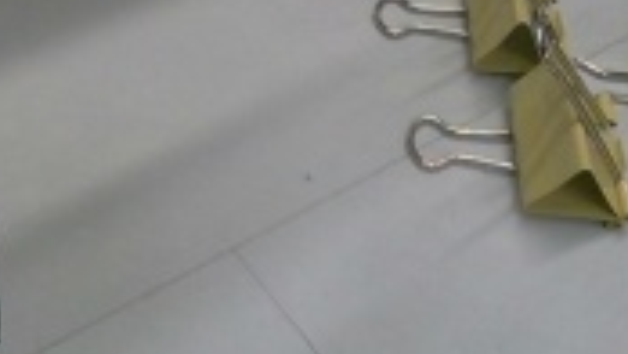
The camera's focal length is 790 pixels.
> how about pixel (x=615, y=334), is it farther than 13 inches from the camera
no
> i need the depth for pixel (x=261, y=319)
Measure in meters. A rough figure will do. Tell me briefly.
From where the picture was taken, pixel (x=261, y=319) is about 0.17 meters away.
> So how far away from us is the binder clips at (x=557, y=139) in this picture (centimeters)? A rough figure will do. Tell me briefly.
The z-distance from the camera to the binder clips at (x=557, y=139) is 20 centimeters.
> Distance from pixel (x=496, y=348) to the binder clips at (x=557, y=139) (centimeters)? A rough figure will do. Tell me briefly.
A string stretched from the binder clips at (x=557, y=139) to pixel (x=496, y=348) would measure 6 centimeters.
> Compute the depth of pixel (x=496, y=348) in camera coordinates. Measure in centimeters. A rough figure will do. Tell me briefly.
Along the camera's viewing axis, pixel (x=496, y=348) is 17 centimeters out.
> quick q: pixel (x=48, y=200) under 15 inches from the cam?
yes
